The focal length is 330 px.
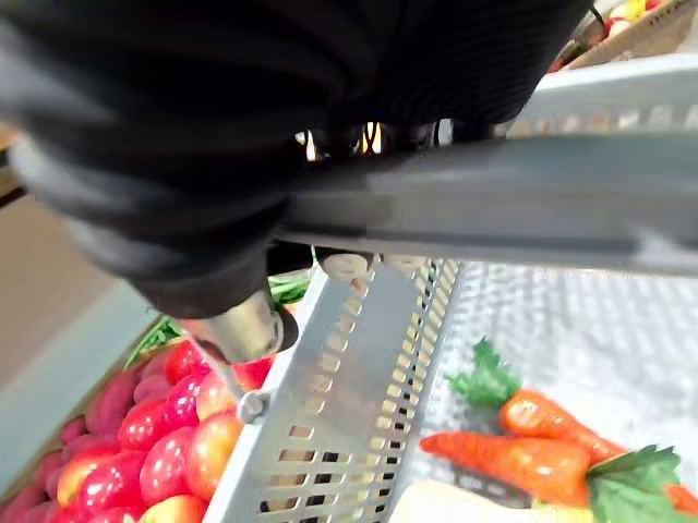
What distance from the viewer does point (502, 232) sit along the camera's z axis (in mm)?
66

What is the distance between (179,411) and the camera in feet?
1.385

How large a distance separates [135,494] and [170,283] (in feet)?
1.330

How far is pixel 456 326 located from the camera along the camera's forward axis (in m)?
0.321

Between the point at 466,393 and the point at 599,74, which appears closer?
the point at 599,74

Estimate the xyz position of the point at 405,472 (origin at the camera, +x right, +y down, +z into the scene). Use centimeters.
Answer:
(5.2, 15.9, 26.5)

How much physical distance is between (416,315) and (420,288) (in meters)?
0.024

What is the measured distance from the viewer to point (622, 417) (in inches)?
8.64

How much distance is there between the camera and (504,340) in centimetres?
29.1

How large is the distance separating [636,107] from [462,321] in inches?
8.03

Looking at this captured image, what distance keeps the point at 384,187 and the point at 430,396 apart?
265 mm

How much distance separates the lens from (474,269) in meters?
0.345

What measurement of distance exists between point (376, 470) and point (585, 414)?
0.502 feet

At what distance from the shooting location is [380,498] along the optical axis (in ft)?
0.796

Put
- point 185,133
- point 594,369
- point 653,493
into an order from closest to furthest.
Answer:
point 185,133 < point 653,493 < point 594,369

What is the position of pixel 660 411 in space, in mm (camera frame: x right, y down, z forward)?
(210, 90, 212)

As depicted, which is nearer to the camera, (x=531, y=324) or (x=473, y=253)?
(x=473, y=253)

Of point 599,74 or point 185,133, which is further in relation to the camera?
point 599,74

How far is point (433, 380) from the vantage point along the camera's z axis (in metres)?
0.301

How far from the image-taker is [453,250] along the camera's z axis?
7.4 centimetres

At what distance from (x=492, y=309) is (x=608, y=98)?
0.615 ft

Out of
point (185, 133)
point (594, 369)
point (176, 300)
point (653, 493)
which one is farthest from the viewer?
point (594, 369)

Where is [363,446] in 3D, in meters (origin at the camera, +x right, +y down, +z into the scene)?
(0.016, 0.120, 0.230)
